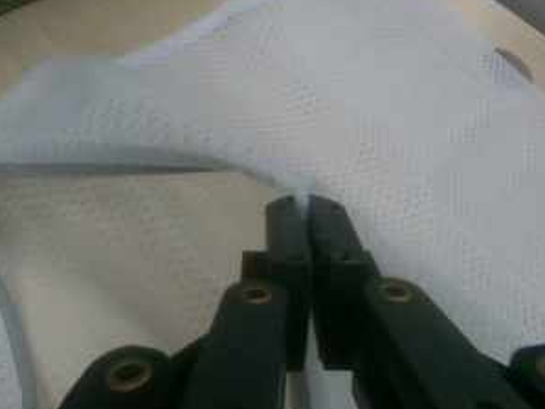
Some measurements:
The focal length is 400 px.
Input: Give me the depth of point 307,158. (Unit: millimeters) Reply in plain English.
Output: About 254 millimetres from the camera.
Input: What is the Euclidean distance between point 98,230 and point 162,88? (Unit: millimeters) Reply in plain English.
Output: 104 millimetres or so.
Input: What's the z-distance of point 366,131 from the camera? (Unit: millimeters) Reply in plain English.
Output: It's about 274 millimetres away.
